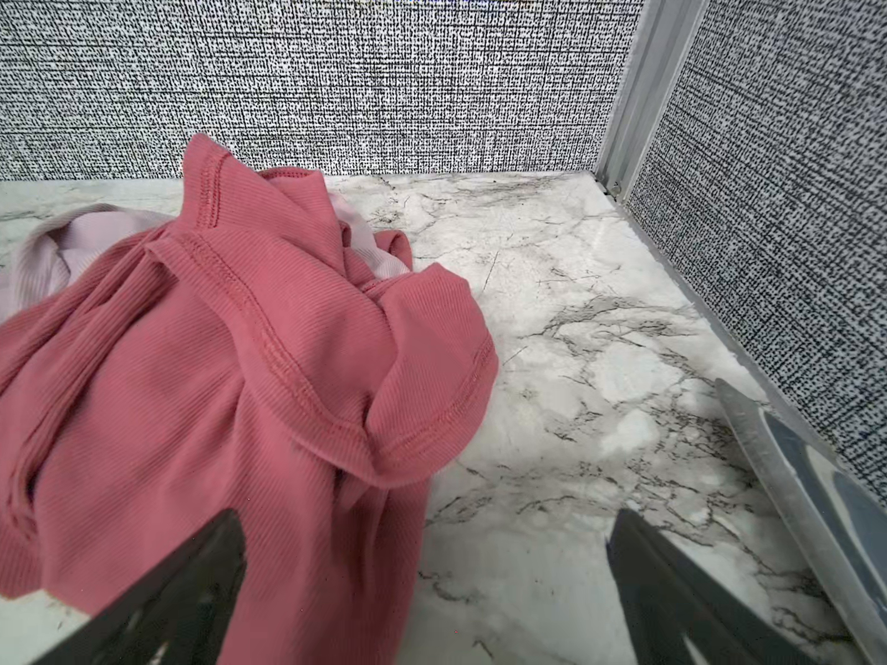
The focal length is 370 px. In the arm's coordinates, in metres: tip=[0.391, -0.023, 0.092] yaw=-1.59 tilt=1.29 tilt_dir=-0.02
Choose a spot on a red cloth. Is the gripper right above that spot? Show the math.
Red cloth: at (276, 386)
Where the gripper would land: (423, 611)
Error right in the picture ≈ -0.054 m
Error up in the picture ≈ 0.049 m
Picture right, in the arm's axes = (cos(yaw), sin(yaw)) = (cos(-1.59), sin(-1.59)) = (-0.019, -1.000)
Picture up, in the arm's axes = (-sin(yaw), cos(yaw)) = (1.000, -0.019)
Move = error right * picture right + error up * picture up = -0.054 * (-0.019, -1.000) + 0.049 * (1.000, -0.019) = (0.050, 0.053) m
Goal = tip + move = (0.391, -0.023) + (0.050, 0.053) = (0.441, 0.030) m
Length of the move = sqrt(0.050^2 + 0.053^2) = 0.073 m
Lined up (within 0.02 m)? 0.073 >= 0.02, so no
